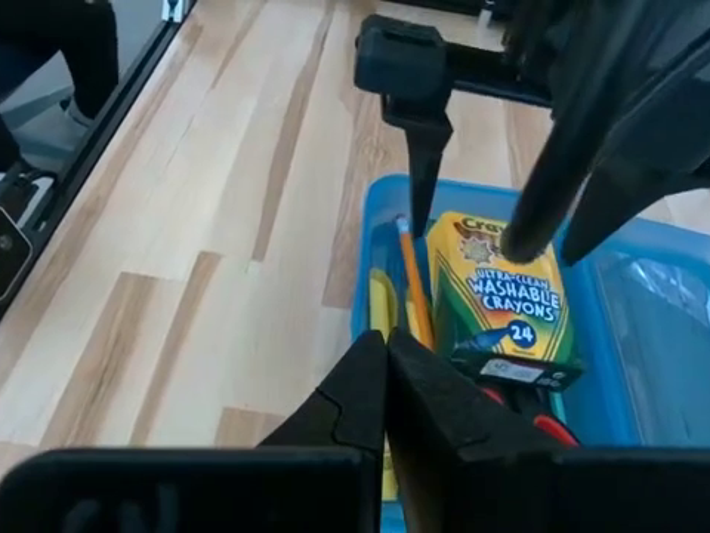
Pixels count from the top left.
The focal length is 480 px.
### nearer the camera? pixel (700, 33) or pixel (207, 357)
pixel (700, 33)

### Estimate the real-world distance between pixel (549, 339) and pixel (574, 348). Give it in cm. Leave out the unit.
1.4

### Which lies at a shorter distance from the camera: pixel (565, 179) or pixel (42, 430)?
pixel (565, 179)

